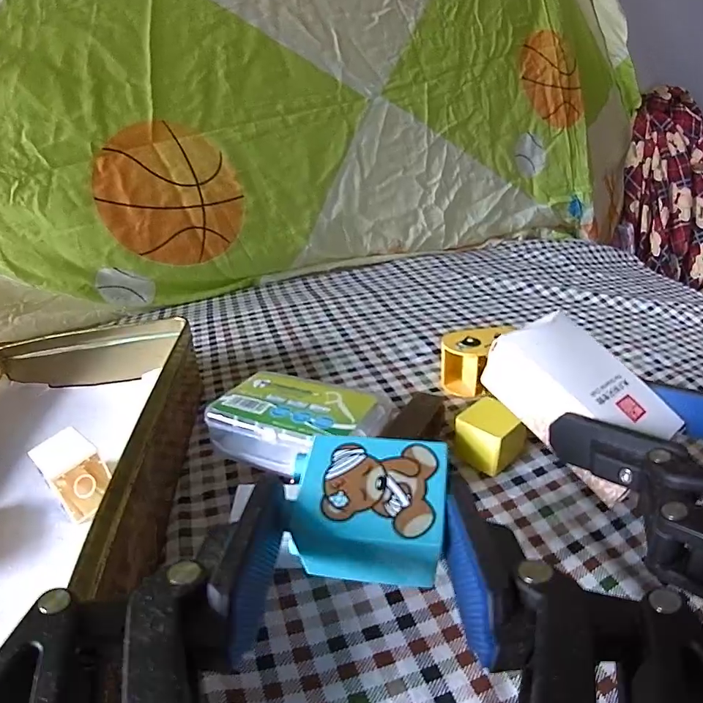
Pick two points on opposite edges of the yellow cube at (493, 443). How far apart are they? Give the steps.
Physical size ≈ 3.8 cm
Edges: (460, 410), (512, 462)
Apparent size = √((512 - 460)² + (462 - 410)²) = 74 px
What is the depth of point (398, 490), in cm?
10.9
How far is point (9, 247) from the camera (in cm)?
34.0
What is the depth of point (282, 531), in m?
0.108
